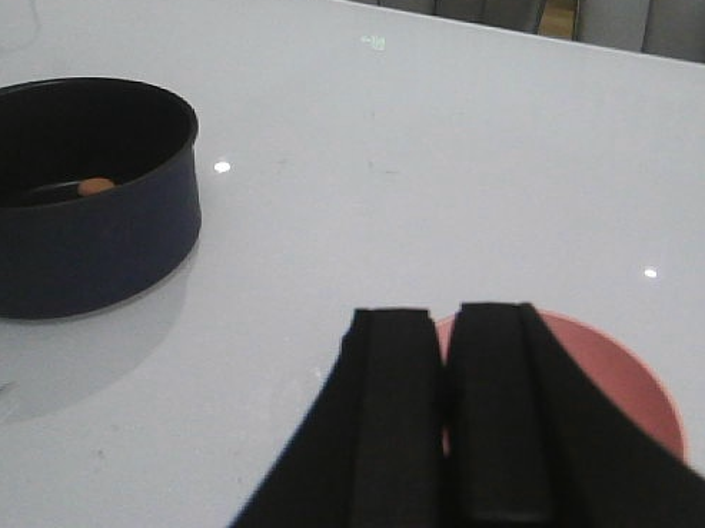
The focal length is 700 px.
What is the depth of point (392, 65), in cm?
79.4
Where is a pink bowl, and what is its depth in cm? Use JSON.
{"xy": [621, 374], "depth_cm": 35.1}
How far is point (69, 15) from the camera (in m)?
0.864
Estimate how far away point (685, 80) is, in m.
0.799
